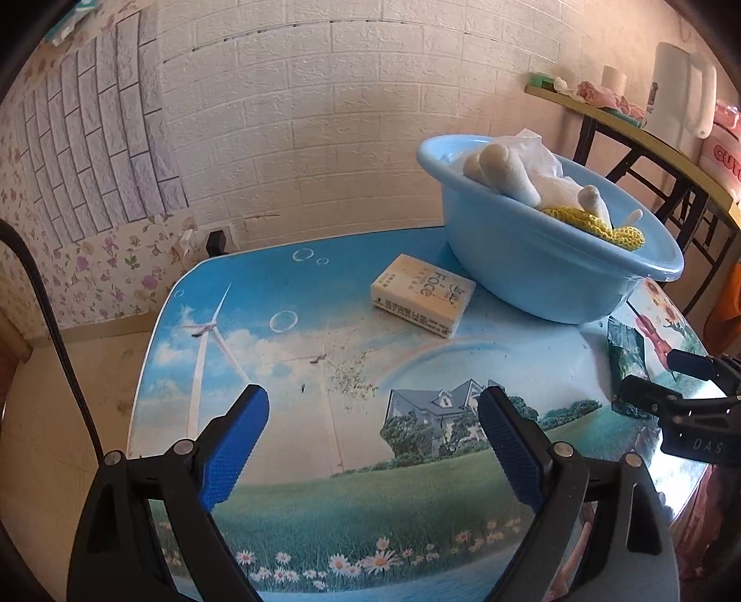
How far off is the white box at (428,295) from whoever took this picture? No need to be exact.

about 7 inches

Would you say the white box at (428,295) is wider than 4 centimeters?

yep

